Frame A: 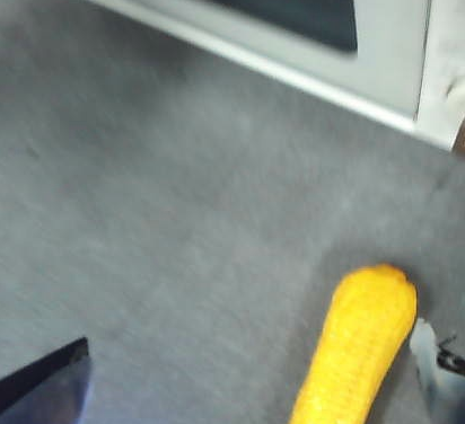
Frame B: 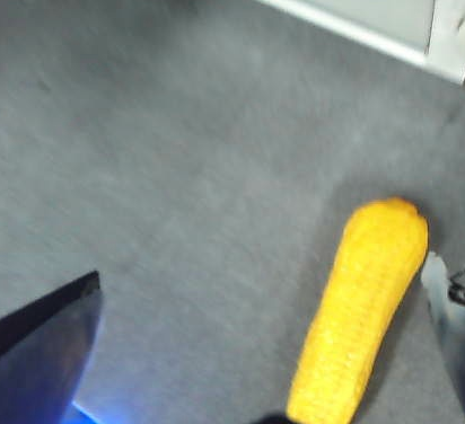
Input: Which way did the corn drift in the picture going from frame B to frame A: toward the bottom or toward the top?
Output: toward the bottom
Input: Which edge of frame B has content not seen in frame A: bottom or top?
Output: bottom
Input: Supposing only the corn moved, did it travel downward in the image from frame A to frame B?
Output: no
